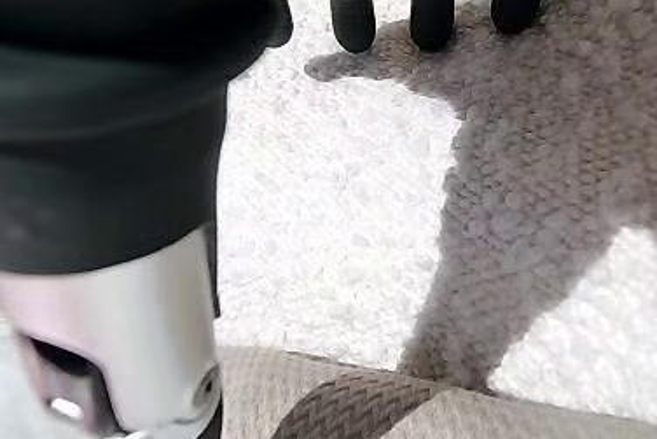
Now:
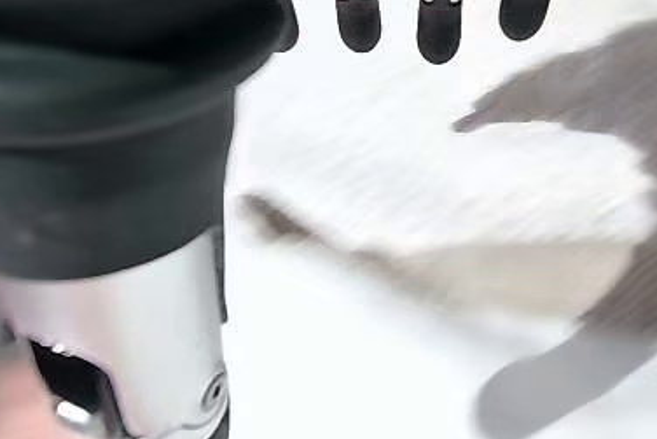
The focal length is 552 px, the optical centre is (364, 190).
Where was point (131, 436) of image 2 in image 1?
on the gripper
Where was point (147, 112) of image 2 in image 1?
on the gripper
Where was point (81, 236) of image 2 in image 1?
on the gripper
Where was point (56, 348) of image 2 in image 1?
on the gripper
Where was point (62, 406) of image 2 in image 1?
on the gripper
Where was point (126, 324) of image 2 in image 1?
on the gripper
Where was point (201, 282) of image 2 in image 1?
on the gripper
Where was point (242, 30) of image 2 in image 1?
on the gripper
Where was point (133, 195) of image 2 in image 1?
on the gripper
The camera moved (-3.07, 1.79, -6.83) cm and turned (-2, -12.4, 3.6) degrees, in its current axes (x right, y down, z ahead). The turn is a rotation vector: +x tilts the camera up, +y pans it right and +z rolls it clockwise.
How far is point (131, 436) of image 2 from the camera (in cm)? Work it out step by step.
In image 1: it moves with the camera, so can't triangulate
Depth ≈ 8.7 cm
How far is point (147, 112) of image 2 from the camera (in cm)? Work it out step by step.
In image 1: it moves with the camera, so can't triangulate
Depth ≈ 5.9 cm
